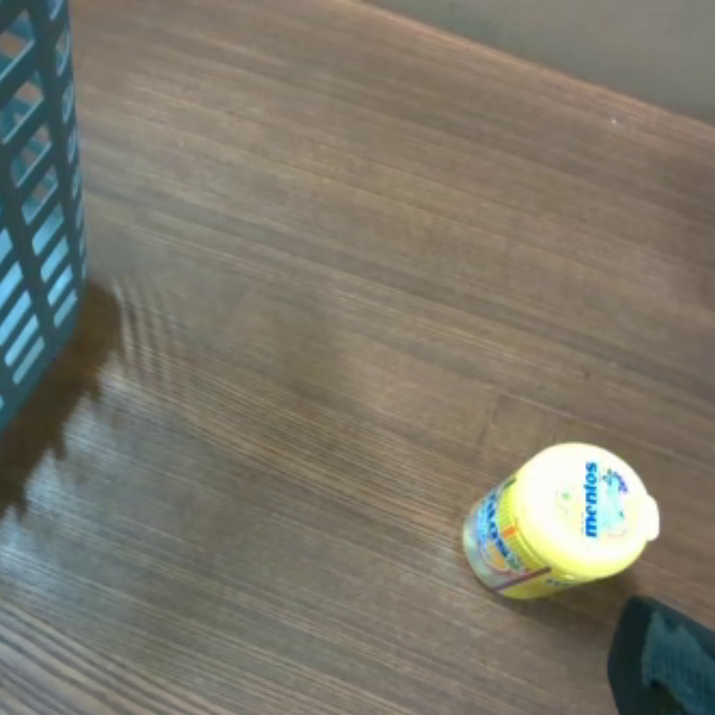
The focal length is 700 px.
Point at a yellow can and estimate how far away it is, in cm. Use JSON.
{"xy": [561, 526], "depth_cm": 28.4}
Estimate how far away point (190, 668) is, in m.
0.34
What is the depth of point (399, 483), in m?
0.39
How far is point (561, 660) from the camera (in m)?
0.35
